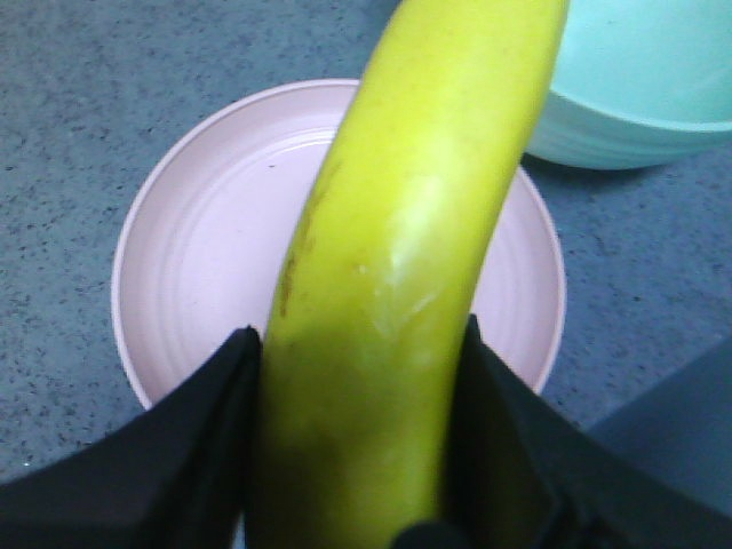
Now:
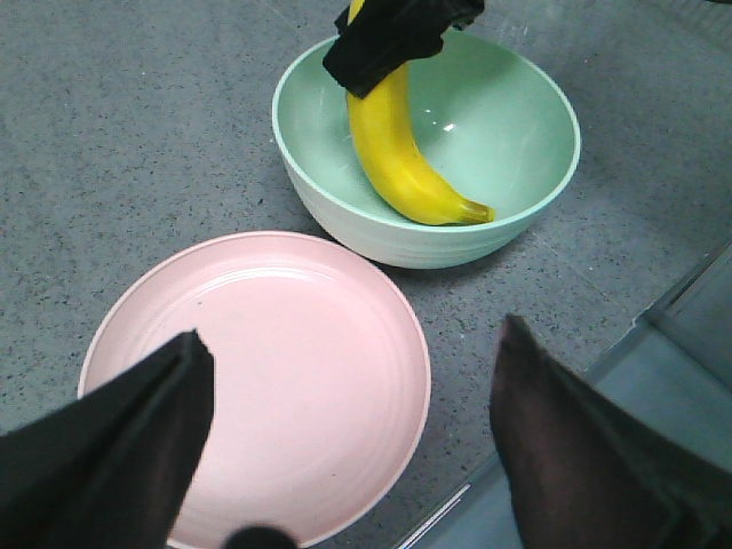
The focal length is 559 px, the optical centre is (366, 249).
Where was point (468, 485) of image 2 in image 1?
hidden
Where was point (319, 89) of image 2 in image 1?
out of view
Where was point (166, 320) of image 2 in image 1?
[227, 183]
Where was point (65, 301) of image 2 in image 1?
[104, 136]
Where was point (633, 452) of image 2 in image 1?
on the gripper
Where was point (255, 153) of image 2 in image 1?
out of view
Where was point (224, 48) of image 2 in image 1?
out of view
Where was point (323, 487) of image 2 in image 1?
hidden
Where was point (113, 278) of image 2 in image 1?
[162, 115]
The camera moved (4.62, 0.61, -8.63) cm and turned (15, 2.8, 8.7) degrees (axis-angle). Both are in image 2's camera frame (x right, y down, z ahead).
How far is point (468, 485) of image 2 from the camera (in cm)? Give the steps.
In image 1: hidden, so can't triangulate
Depth by eye ≈ 31.6 cm
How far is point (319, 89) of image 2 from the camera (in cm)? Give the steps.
In image 1: out of view, so can't triangulate
Depth by eye ≈ 40.7 cm
